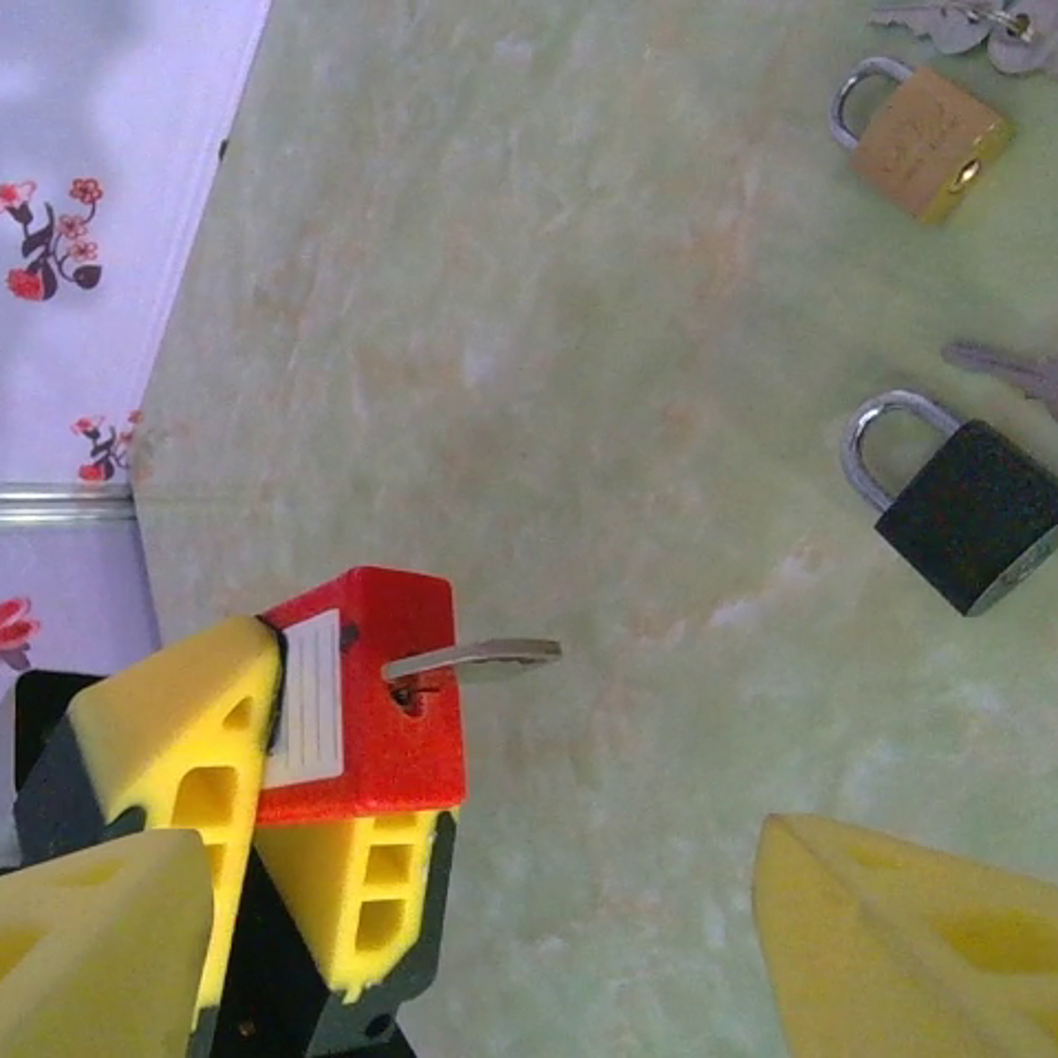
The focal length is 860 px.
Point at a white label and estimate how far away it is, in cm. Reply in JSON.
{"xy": [307, 754], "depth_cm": 14.1}
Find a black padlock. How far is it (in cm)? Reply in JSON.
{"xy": [981, 512], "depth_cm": 17.4}
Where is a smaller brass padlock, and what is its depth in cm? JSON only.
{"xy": [933, 137], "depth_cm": 18.3}
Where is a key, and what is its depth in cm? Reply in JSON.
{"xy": [1041, 42], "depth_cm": 17.2}
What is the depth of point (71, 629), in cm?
78.0
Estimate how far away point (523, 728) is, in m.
0.321
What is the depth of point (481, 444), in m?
0.339
